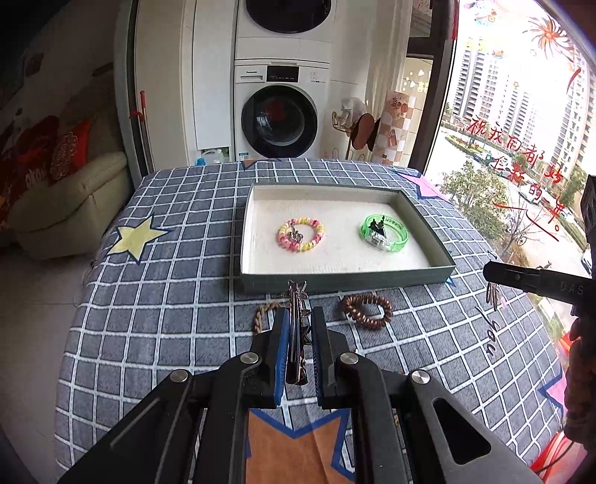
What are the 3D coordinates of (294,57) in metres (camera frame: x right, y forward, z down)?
(-0.034, 0.996, -1.172)

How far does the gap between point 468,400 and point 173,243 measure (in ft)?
1.457

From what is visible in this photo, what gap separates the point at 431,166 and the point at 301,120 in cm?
84.1

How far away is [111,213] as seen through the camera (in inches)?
34.20

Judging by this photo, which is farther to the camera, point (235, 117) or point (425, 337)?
point (235, 117)

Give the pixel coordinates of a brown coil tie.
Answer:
(367, 311)

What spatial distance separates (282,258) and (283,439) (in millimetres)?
216

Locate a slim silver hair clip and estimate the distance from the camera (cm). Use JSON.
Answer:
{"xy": [296, 298], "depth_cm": 14.2}

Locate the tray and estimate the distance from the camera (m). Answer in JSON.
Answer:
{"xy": [346, 277], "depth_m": 0.252}

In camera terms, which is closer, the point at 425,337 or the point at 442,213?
the point at 425,337

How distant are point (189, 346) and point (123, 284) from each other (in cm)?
14.4

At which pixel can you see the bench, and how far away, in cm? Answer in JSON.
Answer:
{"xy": [157, 298], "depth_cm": 23.8}

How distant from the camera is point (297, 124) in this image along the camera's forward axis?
3.896 ft

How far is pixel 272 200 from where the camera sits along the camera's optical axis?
15.73 inches

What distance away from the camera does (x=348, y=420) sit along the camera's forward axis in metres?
0.165

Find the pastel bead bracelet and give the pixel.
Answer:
(301, 235)

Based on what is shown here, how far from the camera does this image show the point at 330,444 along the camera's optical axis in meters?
0.148

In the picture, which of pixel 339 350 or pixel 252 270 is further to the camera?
pixel 252 270

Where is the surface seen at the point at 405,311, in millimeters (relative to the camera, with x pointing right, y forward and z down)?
(129, 256, 69)

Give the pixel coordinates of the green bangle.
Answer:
(386,233)

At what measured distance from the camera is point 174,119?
0.877m

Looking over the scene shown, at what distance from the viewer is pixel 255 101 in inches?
44.65

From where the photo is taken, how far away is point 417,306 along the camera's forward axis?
261 mm
